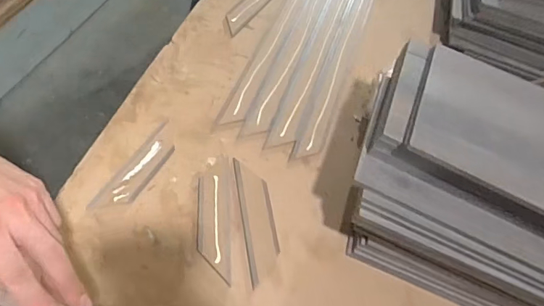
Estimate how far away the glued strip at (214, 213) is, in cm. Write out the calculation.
Endpoints: (223, 157), (223, 281)
True size ≈ 17.9 cm
Apparent size = 281 − 157 = 124 px
Focal length ≈ 420 px
Depth = focal length × true size / apparent size = 420 × 17.9 / 124 = 60.6 cm
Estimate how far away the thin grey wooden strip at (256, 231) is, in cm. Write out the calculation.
Endpoints: (234, 158), (254, 289)
True size ≈ 19.3 cm
Apparent size = √((254 − 234)² + (289 − 158)²) = 133 px
Depth = focal length × true size / apparent size = 420 × 19.3 / 133 = 60.9 cm
